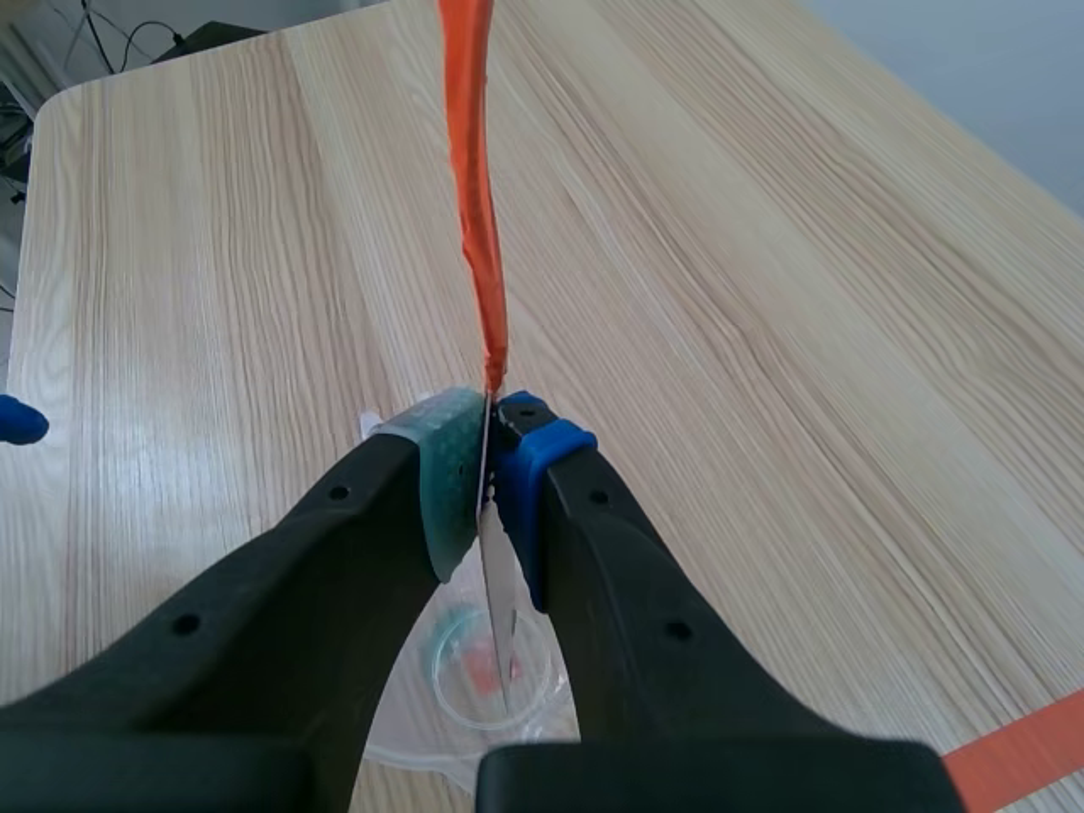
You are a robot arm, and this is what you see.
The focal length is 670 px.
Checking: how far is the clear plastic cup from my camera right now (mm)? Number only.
263
